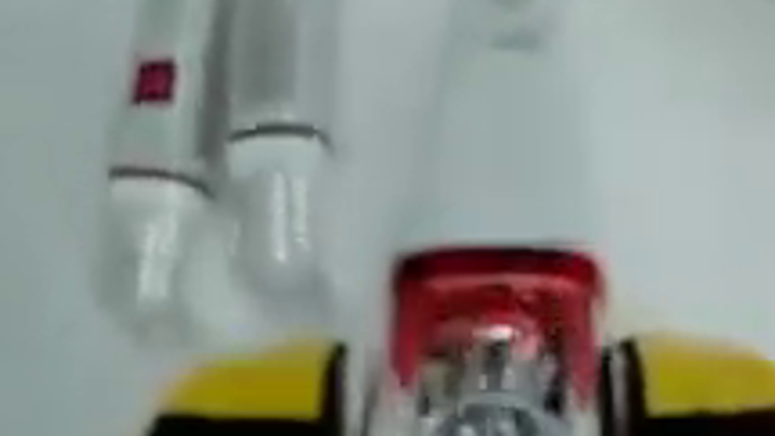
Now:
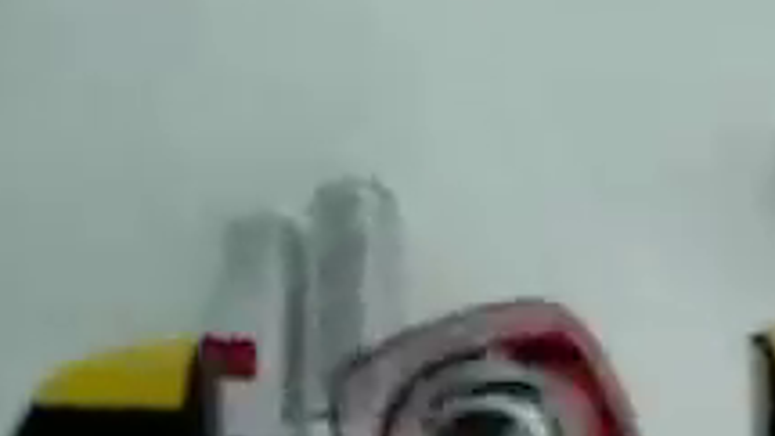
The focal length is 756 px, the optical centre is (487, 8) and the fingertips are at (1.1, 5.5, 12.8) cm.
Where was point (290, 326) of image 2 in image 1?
[213, 46]
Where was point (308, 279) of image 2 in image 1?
out of view
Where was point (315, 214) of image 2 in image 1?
out of view
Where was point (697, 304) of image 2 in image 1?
[635, 32]
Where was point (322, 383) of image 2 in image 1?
[247, 99]
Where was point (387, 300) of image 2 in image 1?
[321, 11]
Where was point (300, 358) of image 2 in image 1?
[223, 80]
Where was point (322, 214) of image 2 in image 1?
out of view
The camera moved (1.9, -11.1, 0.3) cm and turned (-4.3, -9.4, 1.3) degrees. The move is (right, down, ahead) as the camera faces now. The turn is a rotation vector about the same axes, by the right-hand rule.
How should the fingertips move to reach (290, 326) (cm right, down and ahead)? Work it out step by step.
In image 1: (213, 46)
Lens distortion: too large to triangulate
Depth by eye ≈ 23.1 cm
Right of the camera ≈ -6.6 cm
Down from the camera ≈ 10.6 cm
From the fingertips = (right, down, depth) − fingertips = (-6.6, 10.6, 23.1) − (1.1, 5.5, 12.8) = (-7.7, 5.1, 10.3) cm
Would the fingertips close on that exact spot? no
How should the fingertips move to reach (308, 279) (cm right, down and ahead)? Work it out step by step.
In image 1: out of view, so can't triangulate
Depth by eye ≈ 23.8 cm
Right of the camera ≈ -6.1 cm
Down from the camera ≈ 9.1 cm
From the fingertips = (right, down, depth) − fingertips = (-6.1, 9.1, 23.8) − (1.1, 5.5, 12.8) = (-7.2, 3.6, 11.0) cm
Would the fingertips close on that exact spot? no
